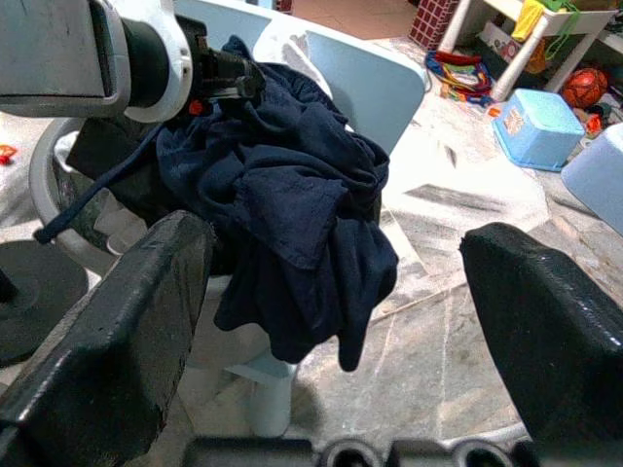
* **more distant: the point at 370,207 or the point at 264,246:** the point at 370,207
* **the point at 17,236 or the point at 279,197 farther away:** the point at 17,236
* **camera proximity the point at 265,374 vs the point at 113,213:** the point at 113,213
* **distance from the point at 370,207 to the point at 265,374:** 32 centimetres
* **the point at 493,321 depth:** 9 centimetres
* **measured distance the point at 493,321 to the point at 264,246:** 20 centimetres
